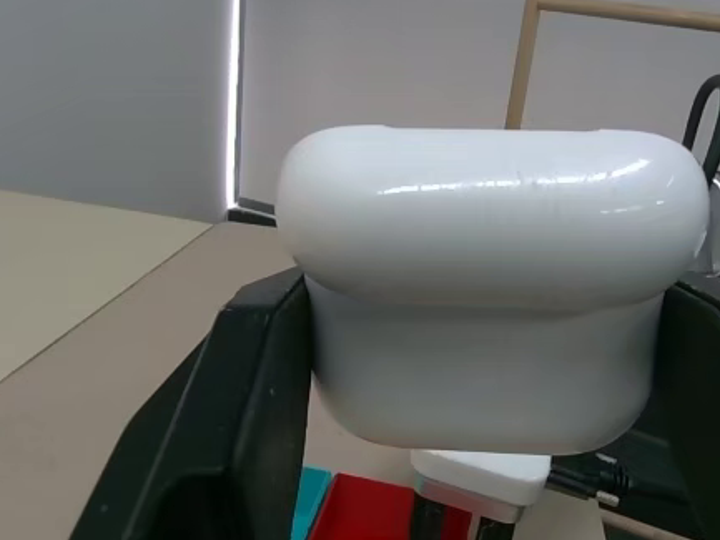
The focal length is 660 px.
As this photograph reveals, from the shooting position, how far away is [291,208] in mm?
83

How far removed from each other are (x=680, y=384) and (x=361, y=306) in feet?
0.144

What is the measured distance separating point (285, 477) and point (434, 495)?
20.5 cm

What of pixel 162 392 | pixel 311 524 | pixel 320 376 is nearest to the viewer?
pixel 162 392

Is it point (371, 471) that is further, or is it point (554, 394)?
point (371, 471)

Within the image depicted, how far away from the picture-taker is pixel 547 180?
7.7 centimetres

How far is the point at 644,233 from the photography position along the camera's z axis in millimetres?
74

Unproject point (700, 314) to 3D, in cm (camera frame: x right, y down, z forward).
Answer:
(4.3, 0.6, 8.0)

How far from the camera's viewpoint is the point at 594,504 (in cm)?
37.4

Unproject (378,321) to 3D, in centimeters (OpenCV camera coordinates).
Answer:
(0.3, 0.7, 9.0)

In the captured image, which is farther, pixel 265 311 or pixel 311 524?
pixel 311 524

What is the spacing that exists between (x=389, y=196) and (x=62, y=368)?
18.17 inches

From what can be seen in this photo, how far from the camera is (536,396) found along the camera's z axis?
0.299 feet

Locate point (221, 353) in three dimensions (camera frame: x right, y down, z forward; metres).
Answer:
(-0.016, 0.010, 0.077)

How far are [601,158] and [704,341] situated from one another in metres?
0.026

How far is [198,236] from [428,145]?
70.5 cm

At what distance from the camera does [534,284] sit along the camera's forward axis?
78 millimetres

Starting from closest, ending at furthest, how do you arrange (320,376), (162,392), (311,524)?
1. (162,392)
2. (320,376)
3. (311,524)

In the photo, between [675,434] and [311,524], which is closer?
[675,434]

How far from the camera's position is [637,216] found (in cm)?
7.4

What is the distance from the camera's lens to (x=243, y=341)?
80 millimetres

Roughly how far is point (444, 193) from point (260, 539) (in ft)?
0.142

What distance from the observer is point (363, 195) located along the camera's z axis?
0.260ft
